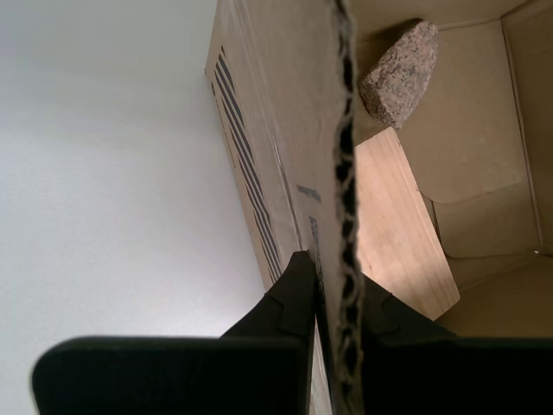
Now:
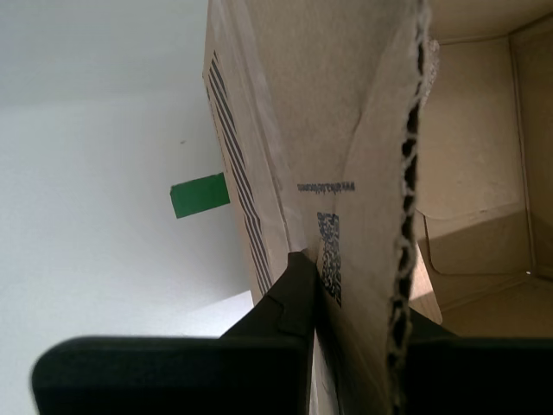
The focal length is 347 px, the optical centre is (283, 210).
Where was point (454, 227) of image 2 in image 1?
[462, 210]
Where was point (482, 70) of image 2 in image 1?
[477, 54]
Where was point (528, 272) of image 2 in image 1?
[536, 251]
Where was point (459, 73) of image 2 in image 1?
[456, 58]
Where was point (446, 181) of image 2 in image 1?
[451, 163]
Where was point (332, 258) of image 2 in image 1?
on the gripper
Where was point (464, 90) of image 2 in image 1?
[462, 73]
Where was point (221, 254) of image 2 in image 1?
[234, 248]
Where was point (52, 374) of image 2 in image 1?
on the gripper
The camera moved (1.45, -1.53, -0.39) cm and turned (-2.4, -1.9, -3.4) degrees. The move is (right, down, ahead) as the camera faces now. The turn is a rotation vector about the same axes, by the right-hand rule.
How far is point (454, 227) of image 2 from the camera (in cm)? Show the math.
In image 1: (462, 210)
Lens distortion: small
Without the rotation = (462, 210) rotated by (2.4, 1.9, 3.4) degrees = (477, 206)
Disparity in x = 477 - 454 = 23 px
Pixels from centre = 477 - 283 = 194 px
Depth = (focal length * move right - pixels from centre * move ahead) / disparity = (347 * 1.45 - 194 * (-0.39)) / 23 = (503.15 - (-75.66)) / 23 = 578.81 / 23 = 25.2 cm
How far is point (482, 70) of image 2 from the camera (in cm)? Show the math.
In image 1: (477, 54)
Lens distortion: small
Without the rotation = (477, 54) rotated by (2.4, 1.9, 3.4) degrees = (506, 46)
Disparity in x = 506 - 482 = 24 px
Pixels from centre = 506 - 283 = 223 px
Depth = (focal length * move right - pixels from centre * move ahead) / disparity = (347 * 1.45 - 223 * (-0.39)) / 24 = (503.15 - (-86.97)) / 24 = 590.12 / 24 = 24.6 cm
